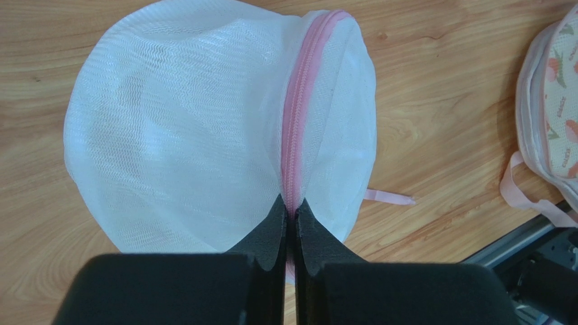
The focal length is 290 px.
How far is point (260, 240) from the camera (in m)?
0.088
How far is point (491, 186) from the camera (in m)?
0.332
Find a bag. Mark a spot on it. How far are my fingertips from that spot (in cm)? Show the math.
Where the fingertips would meet: at (291, 202), depth ~ 14.9 cm
Bag: at (219, 121), depth ~ 19.3 cm
Ahead = object depth - fingertip depth = 19.3 - 14.9 = 4.4 cm
Right of the fingertips ~ -4.8 cm
Down from the fingertips ~ -4.8 cm
Straight-line distance = sqrt(ahead**2 + right**2 + down**2) = sqrt(4.4**2 + (-4.8)**2 + (-4.8)**2) = 8.1 cm
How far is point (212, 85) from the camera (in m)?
0.187
